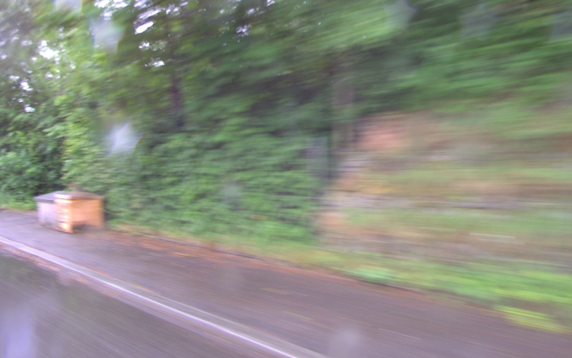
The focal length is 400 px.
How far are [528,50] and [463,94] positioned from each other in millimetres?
810

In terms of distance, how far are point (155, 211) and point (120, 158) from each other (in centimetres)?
189

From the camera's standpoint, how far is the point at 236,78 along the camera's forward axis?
659 cm

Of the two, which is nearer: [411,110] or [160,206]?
[411,110]

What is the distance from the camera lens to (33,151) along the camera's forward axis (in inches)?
577

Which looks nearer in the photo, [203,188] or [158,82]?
[203,188]

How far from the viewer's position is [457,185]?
15.3 feet

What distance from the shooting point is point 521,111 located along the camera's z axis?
4429 millimetres

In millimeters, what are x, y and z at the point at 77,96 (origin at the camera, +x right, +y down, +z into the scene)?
(-7370, -2826, 13865)

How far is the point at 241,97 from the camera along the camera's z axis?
6.60 m

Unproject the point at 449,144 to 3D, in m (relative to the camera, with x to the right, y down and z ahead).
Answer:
(1.99, -0.41, 5.01)

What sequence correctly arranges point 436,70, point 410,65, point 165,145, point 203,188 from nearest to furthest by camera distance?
point 436,70 → point 410,65 → point 203,188 → point 165,145

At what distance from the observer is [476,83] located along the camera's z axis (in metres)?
5.18

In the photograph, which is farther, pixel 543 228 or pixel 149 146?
pixel 149 146

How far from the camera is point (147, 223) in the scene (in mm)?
8738

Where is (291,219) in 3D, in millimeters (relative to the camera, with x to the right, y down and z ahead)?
(79, 600, 6250)

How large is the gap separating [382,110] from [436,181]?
1.96 metres

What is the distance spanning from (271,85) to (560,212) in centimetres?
441

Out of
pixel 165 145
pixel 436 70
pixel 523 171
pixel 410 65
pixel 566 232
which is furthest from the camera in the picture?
pixel 165 145

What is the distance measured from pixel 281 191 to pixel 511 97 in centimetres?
332

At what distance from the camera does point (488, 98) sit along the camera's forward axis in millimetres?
4922

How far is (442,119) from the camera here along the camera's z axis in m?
5.26

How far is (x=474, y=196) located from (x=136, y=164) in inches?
268
